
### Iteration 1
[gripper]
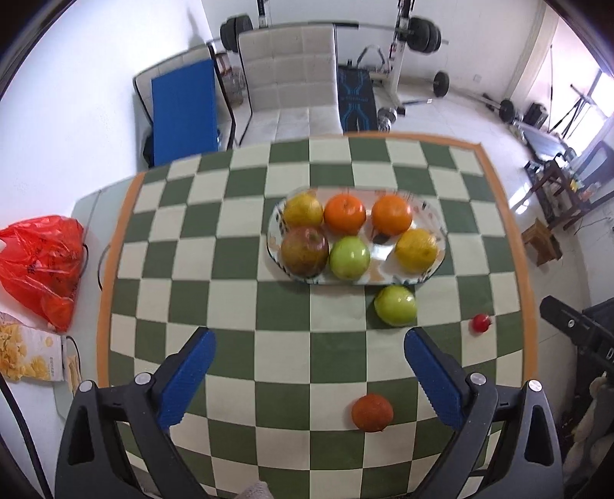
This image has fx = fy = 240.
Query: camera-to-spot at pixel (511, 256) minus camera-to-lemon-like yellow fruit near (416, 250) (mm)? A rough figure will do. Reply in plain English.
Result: by 51 mm
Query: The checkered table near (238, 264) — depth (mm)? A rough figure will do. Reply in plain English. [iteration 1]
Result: 358 mm, roughly.
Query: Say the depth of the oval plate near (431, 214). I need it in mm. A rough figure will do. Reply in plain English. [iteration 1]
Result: The oval plate near (431, 214) sits about 341 mm away.

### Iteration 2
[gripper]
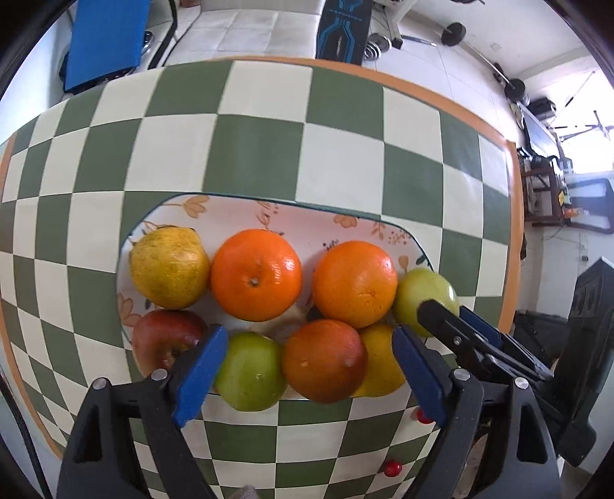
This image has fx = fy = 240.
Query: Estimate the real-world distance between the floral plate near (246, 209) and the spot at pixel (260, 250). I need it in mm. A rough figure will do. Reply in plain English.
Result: approx 42 mm

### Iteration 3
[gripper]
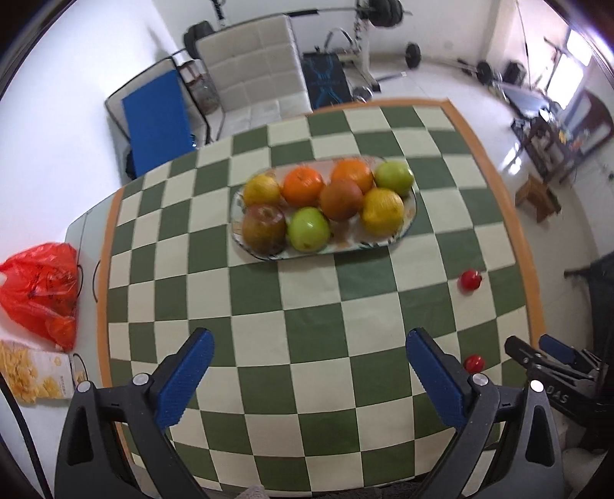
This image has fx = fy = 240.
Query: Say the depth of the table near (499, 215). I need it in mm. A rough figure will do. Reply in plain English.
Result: It's about 311 mm away.
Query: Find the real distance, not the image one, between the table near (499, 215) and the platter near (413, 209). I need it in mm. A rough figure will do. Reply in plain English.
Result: Around 191 mm.
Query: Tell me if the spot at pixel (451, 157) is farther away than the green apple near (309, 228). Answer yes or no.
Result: Yes
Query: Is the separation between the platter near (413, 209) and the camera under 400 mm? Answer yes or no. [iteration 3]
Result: Yes

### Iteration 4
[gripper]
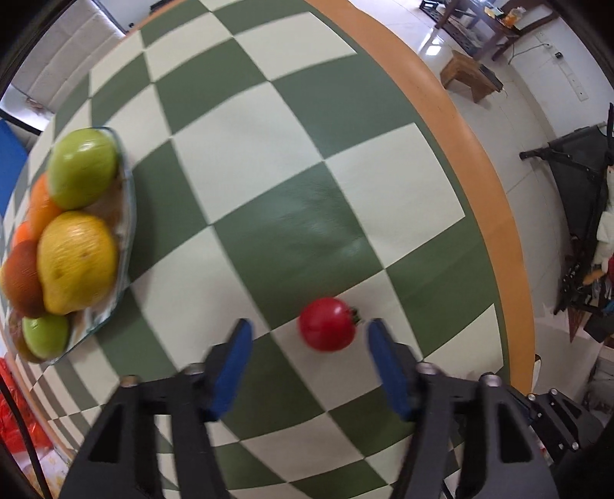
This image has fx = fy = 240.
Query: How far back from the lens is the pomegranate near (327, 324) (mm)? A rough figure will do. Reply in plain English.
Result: The depth is 117 mm.
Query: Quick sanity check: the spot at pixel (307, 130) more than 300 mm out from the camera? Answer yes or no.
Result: No
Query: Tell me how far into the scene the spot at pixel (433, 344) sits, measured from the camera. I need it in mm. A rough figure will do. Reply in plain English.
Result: It's 143 mm away.
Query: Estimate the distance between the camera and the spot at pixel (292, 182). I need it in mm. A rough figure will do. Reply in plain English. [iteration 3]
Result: 311 mm, roughly.
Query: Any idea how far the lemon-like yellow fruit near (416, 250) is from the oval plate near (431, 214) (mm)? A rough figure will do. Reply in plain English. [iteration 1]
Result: 104 mm or so.
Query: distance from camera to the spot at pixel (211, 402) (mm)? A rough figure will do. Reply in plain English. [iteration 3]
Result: The spot at pixel (211, 402) sits about 288 mm away.
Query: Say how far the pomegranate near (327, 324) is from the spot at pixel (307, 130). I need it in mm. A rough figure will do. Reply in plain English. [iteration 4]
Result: The distance is about 115 mm.
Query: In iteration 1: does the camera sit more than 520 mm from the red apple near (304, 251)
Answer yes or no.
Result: No
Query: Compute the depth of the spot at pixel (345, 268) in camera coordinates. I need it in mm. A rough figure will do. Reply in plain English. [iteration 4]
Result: Approximately 137 mm.
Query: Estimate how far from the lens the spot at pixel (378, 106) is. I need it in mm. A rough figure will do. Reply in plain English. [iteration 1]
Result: Looks like 1519 mm.
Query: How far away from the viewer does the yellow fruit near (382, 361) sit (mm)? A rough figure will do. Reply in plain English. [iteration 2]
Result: Close to 148 mm.
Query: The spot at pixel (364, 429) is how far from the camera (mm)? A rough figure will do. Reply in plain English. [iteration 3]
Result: That's 254 mm.
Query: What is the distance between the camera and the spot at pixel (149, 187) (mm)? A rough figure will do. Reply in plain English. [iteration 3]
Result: 430 mm from the camera.
